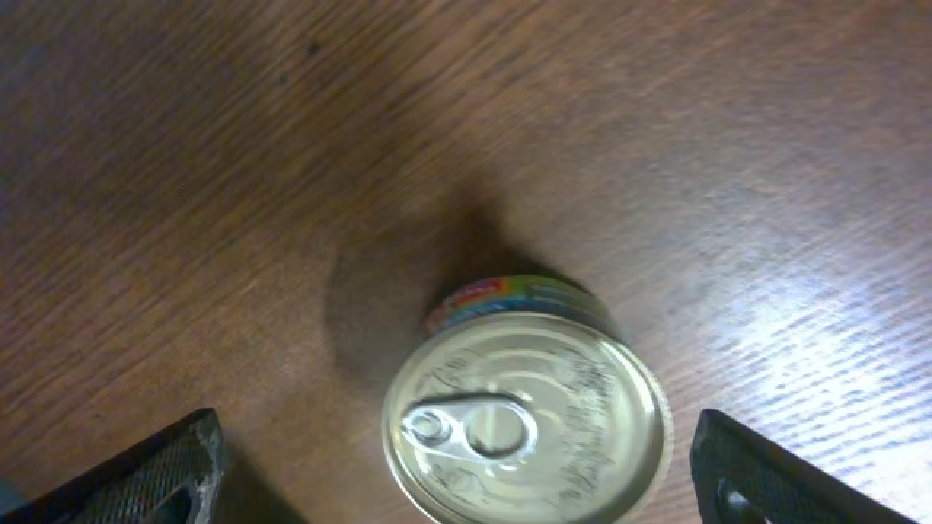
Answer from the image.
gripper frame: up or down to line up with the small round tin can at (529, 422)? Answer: Down.
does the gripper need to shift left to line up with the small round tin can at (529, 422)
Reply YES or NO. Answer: NO.
